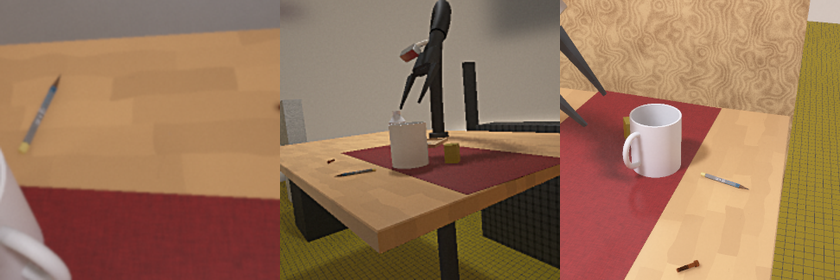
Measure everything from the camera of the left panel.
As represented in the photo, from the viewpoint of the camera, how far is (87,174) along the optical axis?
1.097 ft

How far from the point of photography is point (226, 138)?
0.352 meters

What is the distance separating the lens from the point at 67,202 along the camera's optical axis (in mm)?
319

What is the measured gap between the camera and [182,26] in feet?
2.498

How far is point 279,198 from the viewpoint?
1.052 feet

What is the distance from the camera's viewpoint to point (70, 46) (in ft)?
1.392

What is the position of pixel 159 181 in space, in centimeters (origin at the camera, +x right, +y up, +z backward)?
(1.4, -3.2, -33.0)

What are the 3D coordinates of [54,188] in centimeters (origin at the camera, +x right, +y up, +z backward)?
(-6.8, -3.8, -32.6)

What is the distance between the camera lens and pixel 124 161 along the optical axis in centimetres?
34.1

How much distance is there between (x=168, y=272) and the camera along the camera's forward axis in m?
0.288

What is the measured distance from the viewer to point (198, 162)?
13.35 inches
